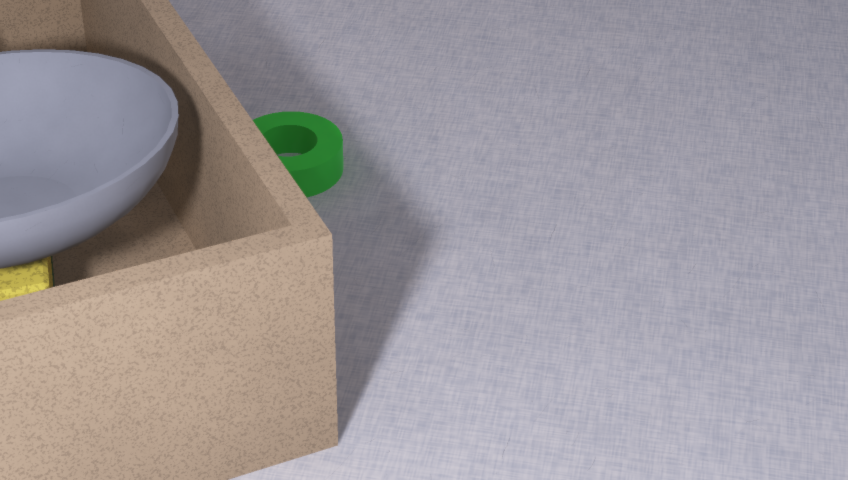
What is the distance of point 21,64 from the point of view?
0.811 meters

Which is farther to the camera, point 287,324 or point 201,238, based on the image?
point 201,238

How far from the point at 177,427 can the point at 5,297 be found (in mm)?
100

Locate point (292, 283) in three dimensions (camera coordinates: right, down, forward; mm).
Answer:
(-55, 18, 685)

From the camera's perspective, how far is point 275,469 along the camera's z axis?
0.739m

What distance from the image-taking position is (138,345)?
0.668 metres

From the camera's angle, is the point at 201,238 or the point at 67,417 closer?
the point at 67,417

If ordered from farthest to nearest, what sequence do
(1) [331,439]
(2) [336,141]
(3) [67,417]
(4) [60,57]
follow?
(2) [336,141], (4) [60,57], (1) [331,439], (3) [67,417]

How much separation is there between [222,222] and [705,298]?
0.812 ft

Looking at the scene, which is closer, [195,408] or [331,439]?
[195,408]

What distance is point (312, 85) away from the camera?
1.000 m

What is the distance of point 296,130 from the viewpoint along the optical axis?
0.932m

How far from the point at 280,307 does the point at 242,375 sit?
36mm

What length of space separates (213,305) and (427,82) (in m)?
0.364

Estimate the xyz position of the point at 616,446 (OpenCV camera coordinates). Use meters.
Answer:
(0.088, 0.094, 0.753)

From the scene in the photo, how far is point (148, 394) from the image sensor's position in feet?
2.248

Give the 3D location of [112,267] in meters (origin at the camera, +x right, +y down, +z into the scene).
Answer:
(-0.161, 0.014, 0.850)

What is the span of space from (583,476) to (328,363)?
12.6cm

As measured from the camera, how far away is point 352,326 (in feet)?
2.687

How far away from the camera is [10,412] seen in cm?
65.9

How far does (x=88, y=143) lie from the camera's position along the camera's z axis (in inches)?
31.41

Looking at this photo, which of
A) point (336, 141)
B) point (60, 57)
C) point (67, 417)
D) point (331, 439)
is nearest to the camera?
point (67, 417)

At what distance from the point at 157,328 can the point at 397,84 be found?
371 millimetres
